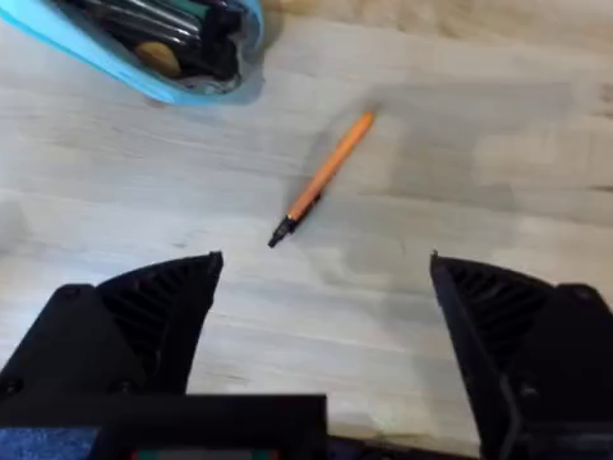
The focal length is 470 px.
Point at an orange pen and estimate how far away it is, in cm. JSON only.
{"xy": [322, 178], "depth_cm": 40.1}
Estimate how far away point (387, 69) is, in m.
0.389
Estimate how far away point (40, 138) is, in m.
0.416
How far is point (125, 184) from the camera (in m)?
0.420
